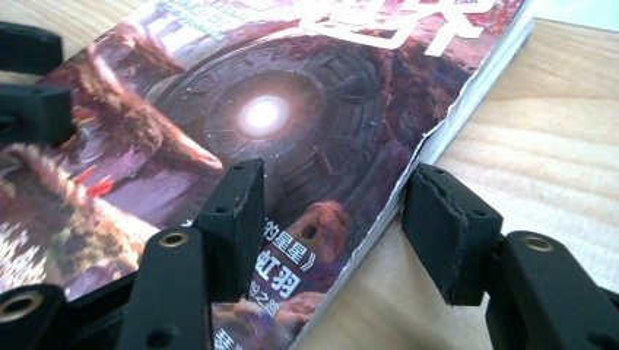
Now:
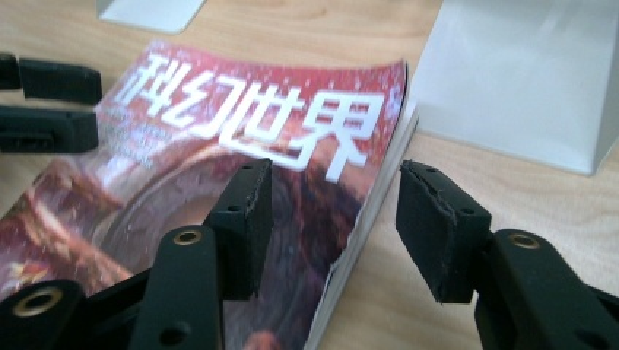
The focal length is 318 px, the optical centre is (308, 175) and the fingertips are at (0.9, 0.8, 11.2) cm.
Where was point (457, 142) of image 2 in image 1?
[590, 28]
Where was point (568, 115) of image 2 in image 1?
out of view
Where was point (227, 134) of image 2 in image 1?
[309, 19]
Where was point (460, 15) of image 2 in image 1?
out of view
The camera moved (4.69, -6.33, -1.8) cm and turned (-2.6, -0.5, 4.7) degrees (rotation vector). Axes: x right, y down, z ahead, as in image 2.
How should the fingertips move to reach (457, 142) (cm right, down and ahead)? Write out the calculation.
In image 1: (590, 28)
Lens distortion: small
With the camera's turn undone = (590, 28) rotated by (2.6, 0.5, -4.7) degrees = (588, -15)
Disparity in y = -15 - 142 = -157 px
Pixels from centre = -15 - 175 = -190 px
Depth = (focal length * move down - pixels from centre * move ahead) / disparity = (318 * (-6.33) - (-190) * (-1.8)) / (-157) = (-2012.94 - 342) / (-157) = -2354.94 / (-157) = 15.0 cm
Right of the camera = (x - centre x) * depth / focal length = (457 - 308) * 15.0 / 318 = 7.0 cm
Down from the camera = (y - centre y) * depth / focal length = (142 - 175) * 15.0 / 318 = -1.6 cm
From the fingertips = (right, down, depth) - fingertips = (7.0, -1.6, 15.0) - (0.9, 0.8, 11.2) = (6.1, -2.4, 3.8) cm
Would the fingertips close on that exact spot? no
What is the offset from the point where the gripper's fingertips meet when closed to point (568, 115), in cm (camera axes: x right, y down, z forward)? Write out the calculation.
In image 1: out of view, so can't triangulate
Depth: about 14.1 cm
Right of the camera: about 11.7 cm
Down from the camera: about -2.7 cm
From the fingertips = (right, down, depth) - fingertips = (11.7, -2.7, 14.1) - (0.9, 0.8, 11.2) = (10.8, -3.5, 2.9) cm
Would the fingertips close on that exact spot? no
